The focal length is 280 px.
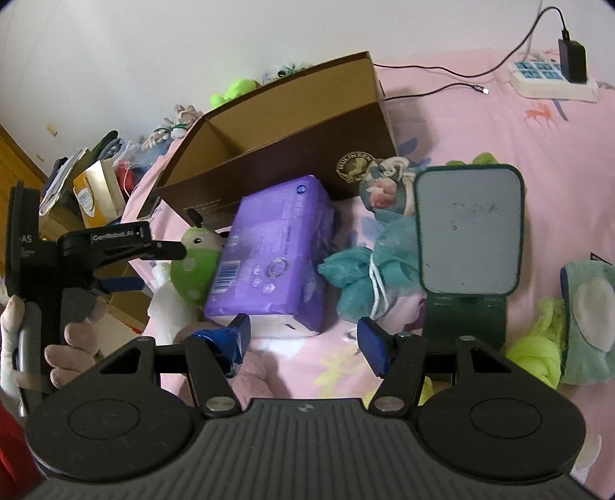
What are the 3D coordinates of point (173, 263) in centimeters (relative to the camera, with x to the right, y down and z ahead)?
(-14.2, 1.4, 27.9)

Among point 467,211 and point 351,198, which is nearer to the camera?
point 467,211

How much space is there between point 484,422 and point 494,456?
10 millimetres

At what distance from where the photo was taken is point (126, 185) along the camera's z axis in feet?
2.387

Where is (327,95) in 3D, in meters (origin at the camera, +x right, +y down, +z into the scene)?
(0.032, -0.250, 0.415)

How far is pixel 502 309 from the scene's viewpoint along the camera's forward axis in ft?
0.608

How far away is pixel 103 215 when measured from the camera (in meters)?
0.701

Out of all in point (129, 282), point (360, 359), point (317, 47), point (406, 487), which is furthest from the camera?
point (317, 47)

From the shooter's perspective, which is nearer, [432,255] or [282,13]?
[432,255]

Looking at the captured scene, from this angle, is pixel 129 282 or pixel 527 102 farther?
pixel 527 102

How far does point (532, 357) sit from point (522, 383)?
0.370 ft

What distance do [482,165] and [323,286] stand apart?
0.563 ft

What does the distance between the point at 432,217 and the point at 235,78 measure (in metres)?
0.746

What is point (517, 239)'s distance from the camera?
0.134 meters

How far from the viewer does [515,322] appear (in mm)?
176

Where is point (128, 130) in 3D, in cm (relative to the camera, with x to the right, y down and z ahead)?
(-74.5, -49.7, 95.0)

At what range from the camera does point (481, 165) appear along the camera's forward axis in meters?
0.133

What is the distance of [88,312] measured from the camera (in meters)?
0.199

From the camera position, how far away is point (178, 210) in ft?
1.250

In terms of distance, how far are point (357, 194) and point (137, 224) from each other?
0.769 feet

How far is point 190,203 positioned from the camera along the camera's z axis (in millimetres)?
361

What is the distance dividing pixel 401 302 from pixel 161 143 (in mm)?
912

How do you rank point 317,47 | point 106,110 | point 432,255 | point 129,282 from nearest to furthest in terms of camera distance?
point 432,255, point 129,282, point 317,47, point 106,110
